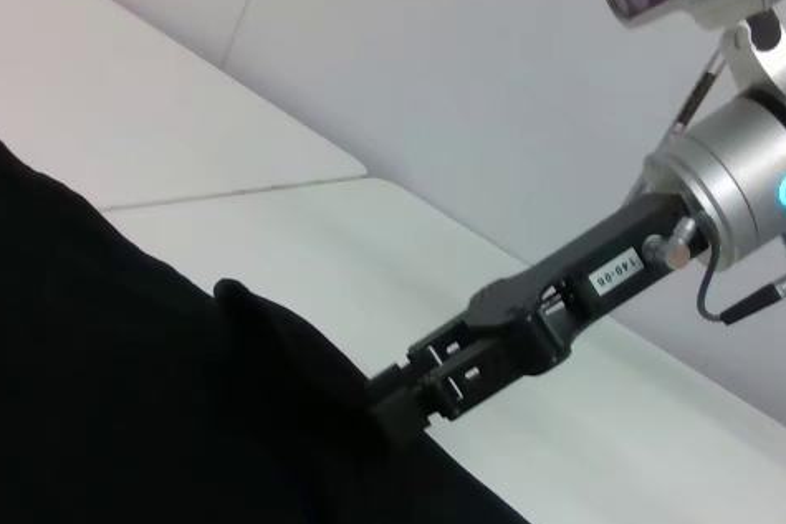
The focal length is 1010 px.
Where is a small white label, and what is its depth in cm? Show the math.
Position in the image: (623, 266)
Edge pixels: (595, 286), (639, 257)
Size in the image = √((639 - 595)² + (286 - 257)²) = 53 px
True size ≈ 2.2 cm
Distance = focal length × true size / size in the image = 1010 × 2.2 / 53 = 41.9 cm
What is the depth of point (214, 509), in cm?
37.2
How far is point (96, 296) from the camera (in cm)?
46.1
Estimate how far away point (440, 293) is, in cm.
69.9
